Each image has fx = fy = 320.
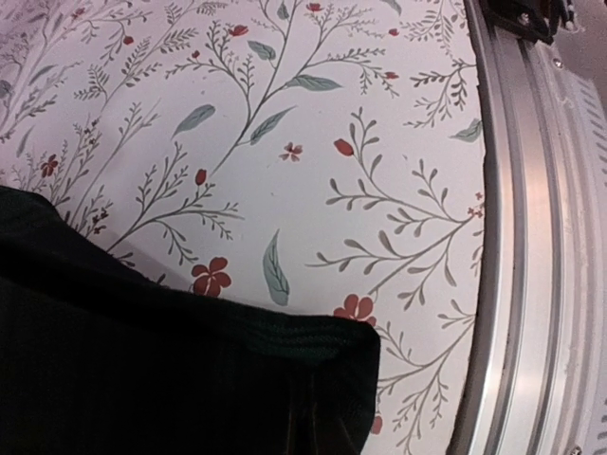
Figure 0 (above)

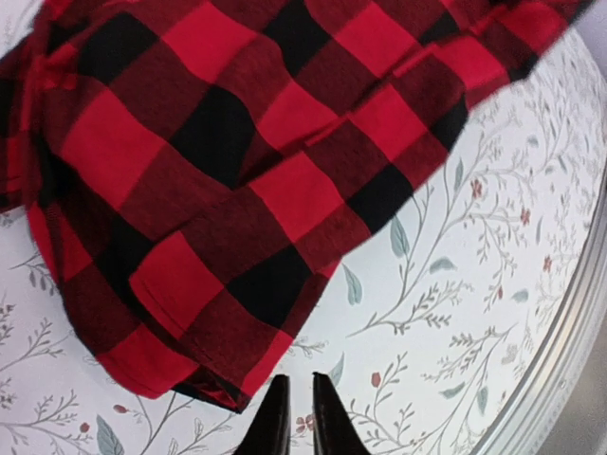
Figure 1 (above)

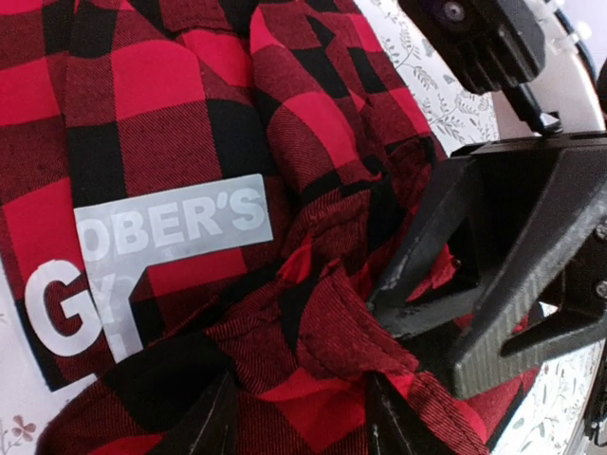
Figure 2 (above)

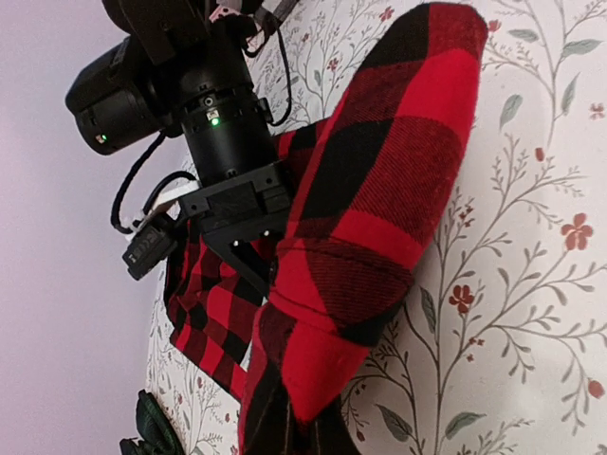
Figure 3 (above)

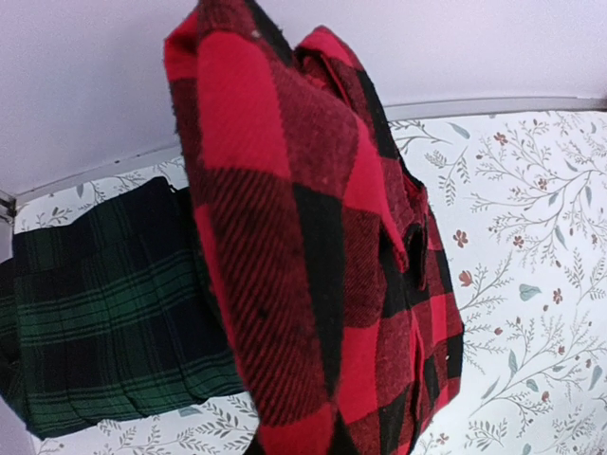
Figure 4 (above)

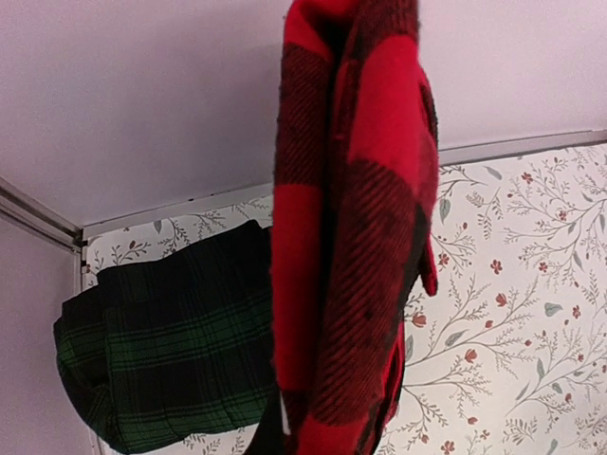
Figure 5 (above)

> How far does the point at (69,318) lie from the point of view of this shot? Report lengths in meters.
0.280
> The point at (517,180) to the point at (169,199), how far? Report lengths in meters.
0.459
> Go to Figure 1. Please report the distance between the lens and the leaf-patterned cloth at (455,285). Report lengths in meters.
0.218
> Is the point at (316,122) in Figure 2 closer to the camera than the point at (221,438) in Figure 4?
yes
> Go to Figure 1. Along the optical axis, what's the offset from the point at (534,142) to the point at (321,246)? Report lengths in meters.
-0.106
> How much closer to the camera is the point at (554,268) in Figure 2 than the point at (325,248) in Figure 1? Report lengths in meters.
0.098
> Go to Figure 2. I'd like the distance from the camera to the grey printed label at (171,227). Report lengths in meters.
0.118
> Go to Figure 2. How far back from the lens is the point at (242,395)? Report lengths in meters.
0.095
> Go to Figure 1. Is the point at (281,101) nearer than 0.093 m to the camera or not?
no
